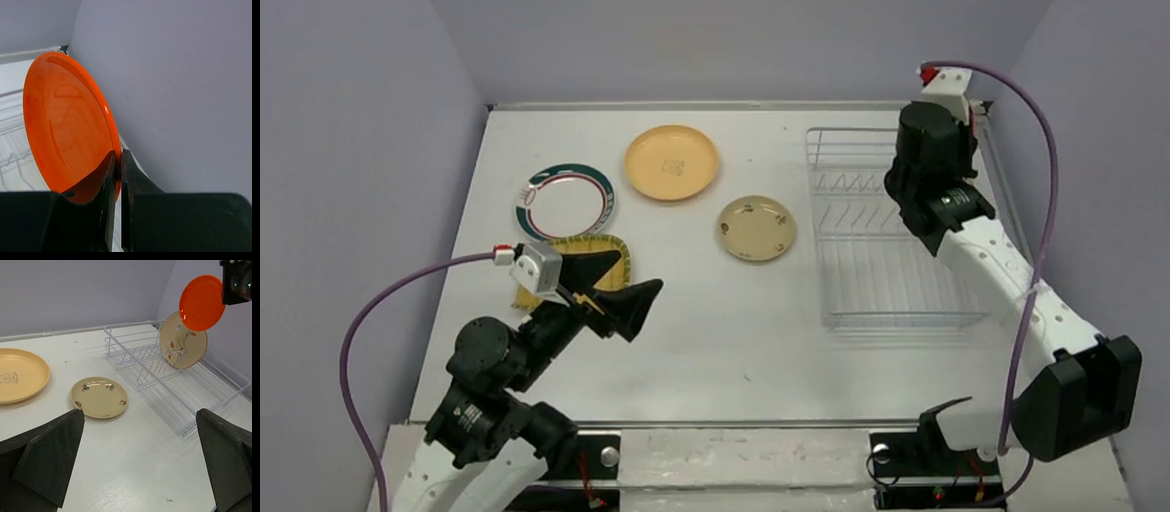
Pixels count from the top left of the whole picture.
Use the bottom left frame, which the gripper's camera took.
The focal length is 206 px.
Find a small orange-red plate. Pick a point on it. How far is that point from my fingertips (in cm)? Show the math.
Where the fingertips would meet: at (139, 411), depth: about 14.9 cm
Small orange-red plate: at (202, 302), depth: about 59.3 cm
Forward = object depth - fingertip depth = 59.3 - 14.9 = 44.4 cm
Right of the fingertips: about 16.5 cm
Down from the fingertips: about -26.8 cm
Straight-line distance = sqrt(forward^2 + right^2 + down^2) = sqrt(44.4^2 + 16.5^2 + (-26.8)^2) = 54.4 cm
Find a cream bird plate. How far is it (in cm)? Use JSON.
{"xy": [183, 341], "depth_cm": 72.8}
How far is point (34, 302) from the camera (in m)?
0.629
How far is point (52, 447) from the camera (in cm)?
10.2
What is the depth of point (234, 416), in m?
0.680
